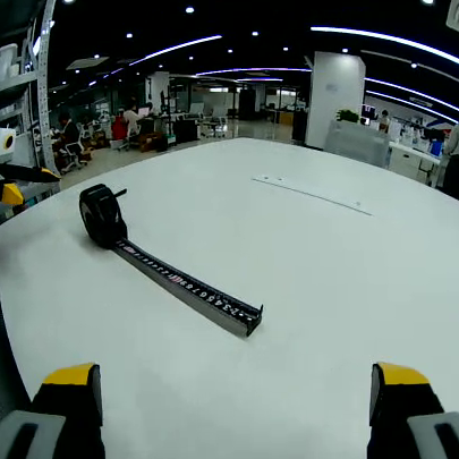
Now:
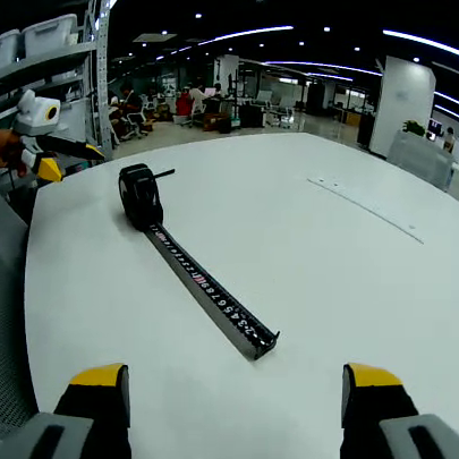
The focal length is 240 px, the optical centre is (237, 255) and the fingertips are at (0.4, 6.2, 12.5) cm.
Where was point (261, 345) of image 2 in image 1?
[249, 321]
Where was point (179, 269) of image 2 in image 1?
[154, 274]
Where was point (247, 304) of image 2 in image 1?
[226, 291]
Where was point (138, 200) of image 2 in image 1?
[102, 219]
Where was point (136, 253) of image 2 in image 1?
[106, 268]
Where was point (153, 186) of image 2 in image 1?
[114, 203]
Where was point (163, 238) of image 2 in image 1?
[132, 251]
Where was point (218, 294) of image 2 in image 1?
[197, 287]
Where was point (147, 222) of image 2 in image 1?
[113, 239]
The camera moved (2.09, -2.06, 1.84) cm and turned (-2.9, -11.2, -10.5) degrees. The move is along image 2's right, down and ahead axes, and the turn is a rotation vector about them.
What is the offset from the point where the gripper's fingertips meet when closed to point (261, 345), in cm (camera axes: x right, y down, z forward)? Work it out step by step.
Same point in image 1: (249, 321)
Lens distortion: too large to triangulate
Depth ≈ 18.6 cm
Right of the camera ≈ 2.0 cm
Down from the camera ≈ 7.4 cm
Offset = (right, down, depth) − fingertips = (2.0, 7.4, 18.6) − (0.4, 6.2, 12.5) = (1.6, 1.2, 6.1) cm
Between the fingers? no
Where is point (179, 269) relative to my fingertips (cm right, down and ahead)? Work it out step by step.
Same point in image 1: (154, 274)
Lens distortion: too large to triangulate
Depth ≈ 26.0 cm
Right of the camera = (x − centre x) × depth / focal length = (179 − 237) × 26.0 / 240 = -6.3 cm
Down from the camera = (y − centre y) × depth / focal length = (269 − 255) × 26.0 / 240 = 1.5 cm
Offset = (right, down, depth) − fingertips = (-6.3, 1.5, 26.0) − (0.4, 6.2, 12.5) = (-6.7, -4.7, 13.5) cm
Between the fingers? no
